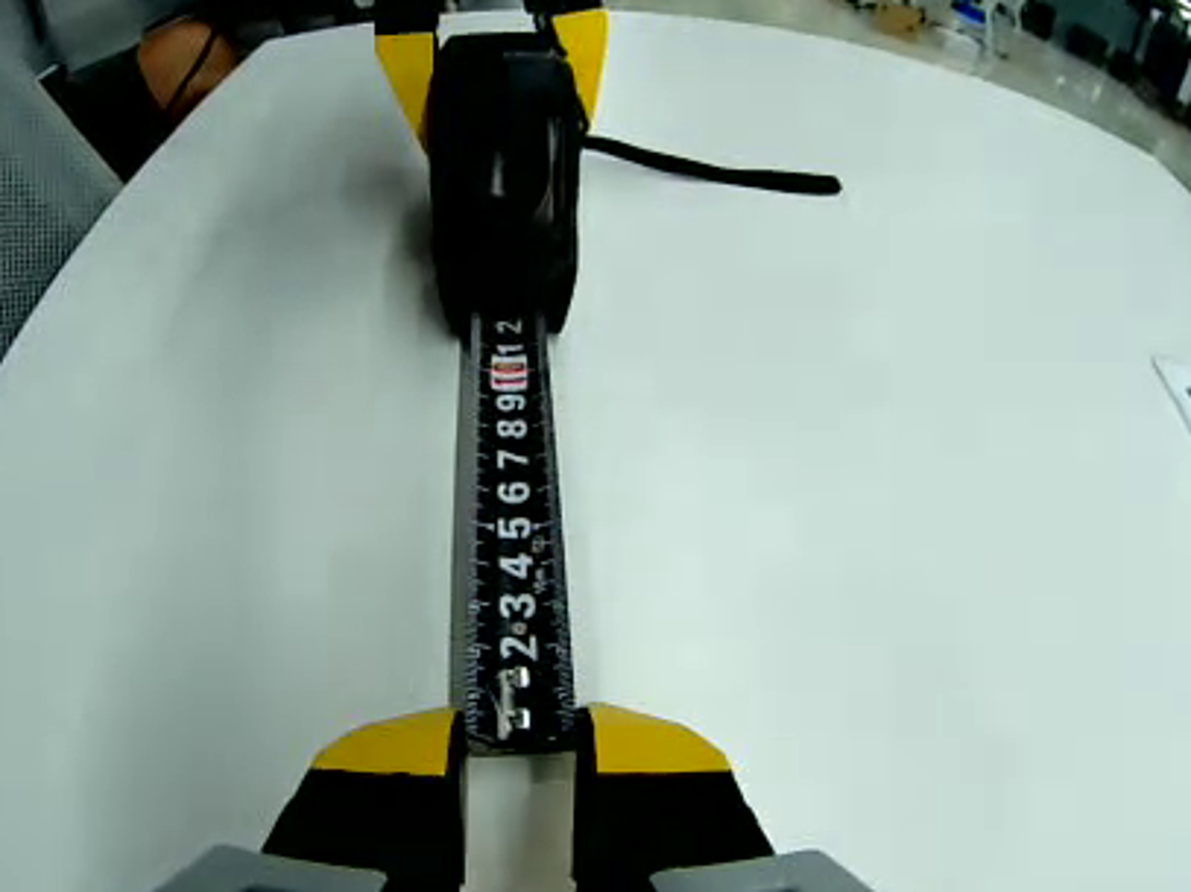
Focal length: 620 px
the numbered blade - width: 0.024 m.
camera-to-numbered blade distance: 0.141 m.
